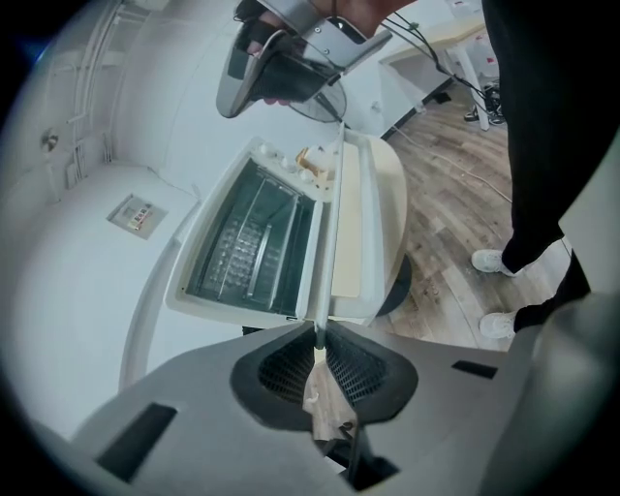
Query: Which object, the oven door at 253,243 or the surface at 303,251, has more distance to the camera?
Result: the oven door at 253,243
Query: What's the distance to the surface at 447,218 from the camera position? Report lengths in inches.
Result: 29.8 in
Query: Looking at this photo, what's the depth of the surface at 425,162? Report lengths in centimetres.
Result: 97.7 cm
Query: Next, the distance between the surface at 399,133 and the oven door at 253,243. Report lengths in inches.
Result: 77.4 in
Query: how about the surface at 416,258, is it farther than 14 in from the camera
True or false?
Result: true
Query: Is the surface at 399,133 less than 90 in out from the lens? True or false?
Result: true
